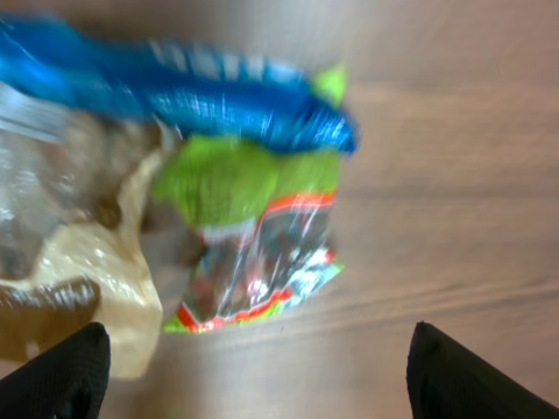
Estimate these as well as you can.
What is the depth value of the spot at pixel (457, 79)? I'd say 0.264 metres.
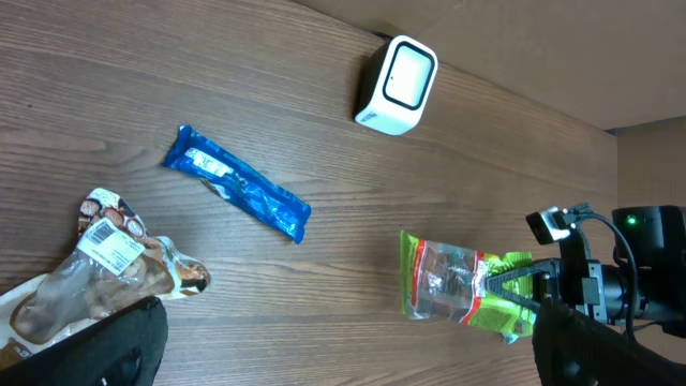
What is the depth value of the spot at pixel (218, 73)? I'd say 0.450 metres.
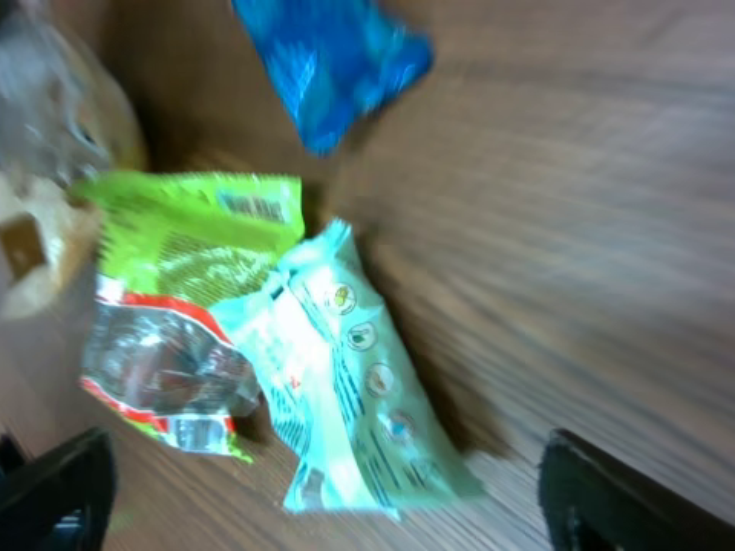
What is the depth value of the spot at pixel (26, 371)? I'd say 0.440 metres.
